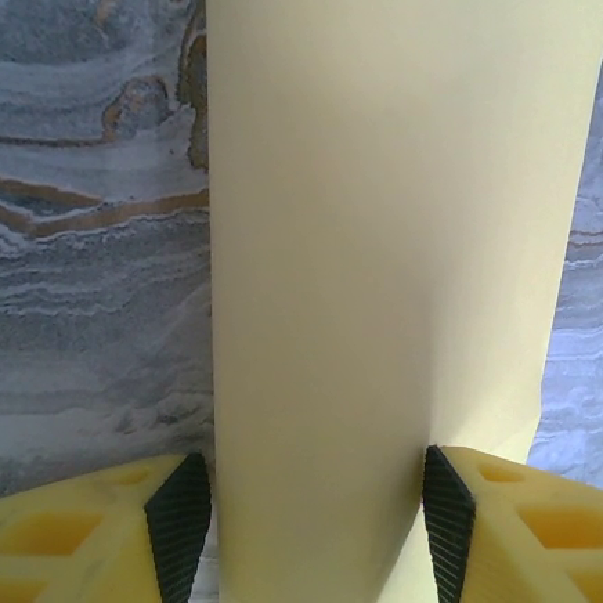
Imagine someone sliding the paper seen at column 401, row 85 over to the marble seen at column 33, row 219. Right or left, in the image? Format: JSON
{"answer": "left"}
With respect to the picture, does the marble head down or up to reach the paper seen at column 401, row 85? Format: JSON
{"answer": "up"}
